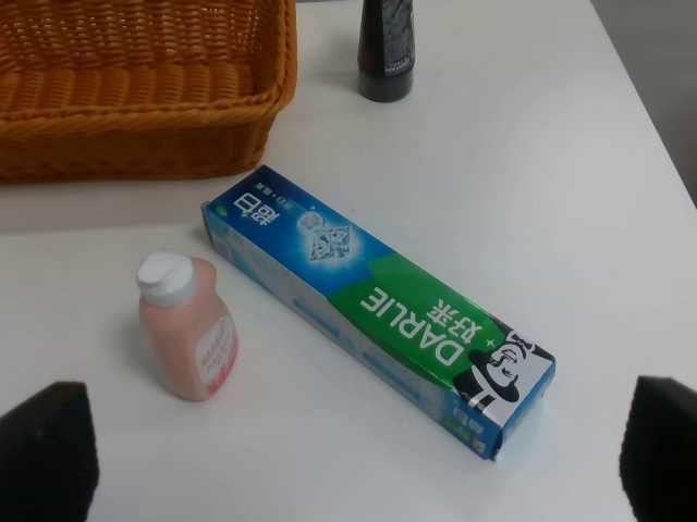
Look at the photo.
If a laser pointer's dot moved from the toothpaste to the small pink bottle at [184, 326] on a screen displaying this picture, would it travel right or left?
left
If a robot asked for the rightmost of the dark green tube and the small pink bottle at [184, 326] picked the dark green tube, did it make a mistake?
no
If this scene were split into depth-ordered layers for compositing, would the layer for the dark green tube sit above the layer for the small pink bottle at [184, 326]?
no
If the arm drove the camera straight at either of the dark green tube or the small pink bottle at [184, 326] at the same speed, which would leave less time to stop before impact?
the small pink bottle
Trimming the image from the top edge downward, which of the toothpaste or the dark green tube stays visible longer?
the toothpaste
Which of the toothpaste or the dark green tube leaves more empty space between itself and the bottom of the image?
the dark green tube
